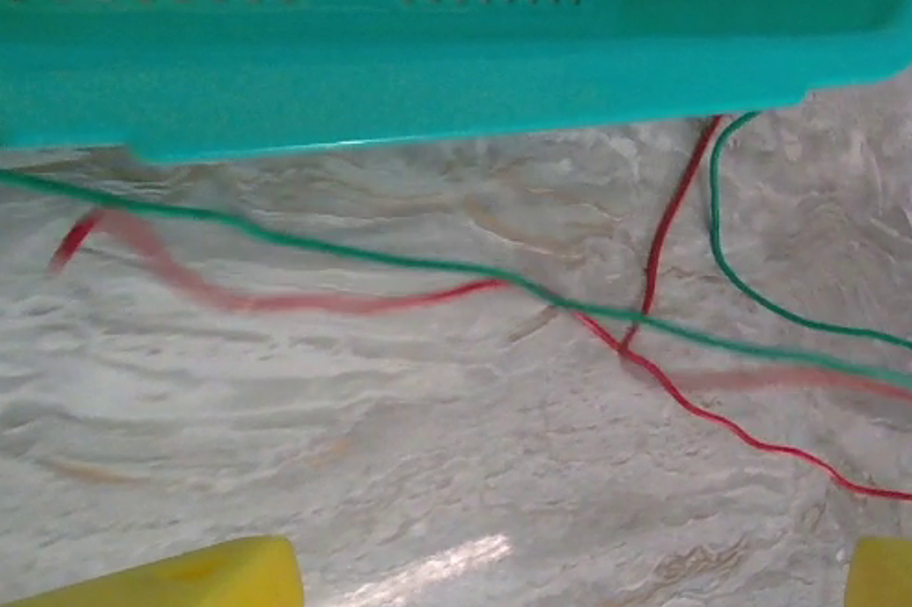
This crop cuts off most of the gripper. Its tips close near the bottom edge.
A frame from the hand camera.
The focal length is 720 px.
finger-to-teal basket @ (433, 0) gap ... 0.19 meters
